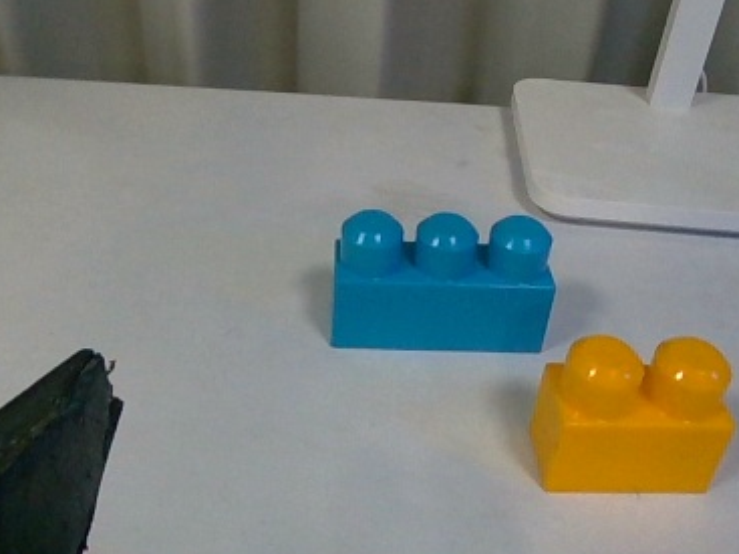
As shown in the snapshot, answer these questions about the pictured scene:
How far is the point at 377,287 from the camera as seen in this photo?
0.341 meters

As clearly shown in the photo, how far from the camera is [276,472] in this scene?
12.14 inches

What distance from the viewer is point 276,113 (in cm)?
55.3

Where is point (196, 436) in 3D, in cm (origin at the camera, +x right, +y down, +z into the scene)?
(-6.8, 6.2, 32.0)

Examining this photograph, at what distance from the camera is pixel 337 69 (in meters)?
0.630

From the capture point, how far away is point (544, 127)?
51.4 cm

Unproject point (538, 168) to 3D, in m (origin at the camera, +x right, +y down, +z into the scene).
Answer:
(0.099, -0.064, 0.471)

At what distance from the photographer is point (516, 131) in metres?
0.523

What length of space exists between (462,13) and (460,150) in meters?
0.178

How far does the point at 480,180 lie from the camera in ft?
1.620

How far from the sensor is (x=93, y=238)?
16.60 inches

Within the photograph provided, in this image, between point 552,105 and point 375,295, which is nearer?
point 375,295

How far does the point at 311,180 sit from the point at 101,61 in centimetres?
28.6

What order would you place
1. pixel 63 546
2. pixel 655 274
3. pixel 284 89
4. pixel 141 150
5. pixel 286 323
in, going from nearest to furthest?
pixel 63 546 → pixel 286 323 → pixel 655 274 → pixel 141 150 → pixel 284 89

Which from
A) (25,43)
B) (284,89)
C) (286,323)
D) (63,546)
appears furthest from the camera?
(284,89)

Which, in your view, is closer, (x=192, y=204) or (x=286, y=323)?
(x=286, y=323)

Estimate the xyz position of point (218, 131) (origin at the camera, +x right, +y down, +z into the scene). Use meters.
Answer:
(-0.100, -0.096, 0.525)

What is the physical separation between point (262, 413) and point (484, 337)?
0.103m

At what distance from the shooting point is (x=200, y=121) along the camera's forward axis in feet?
1.754

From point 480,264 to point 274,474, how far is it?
0.123m

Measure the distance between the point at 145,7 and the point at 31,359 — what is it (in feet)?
1.172

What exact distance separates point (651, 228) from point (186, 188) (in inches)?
10.63

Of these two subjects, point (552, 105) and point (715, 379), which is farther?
point (552, 105)
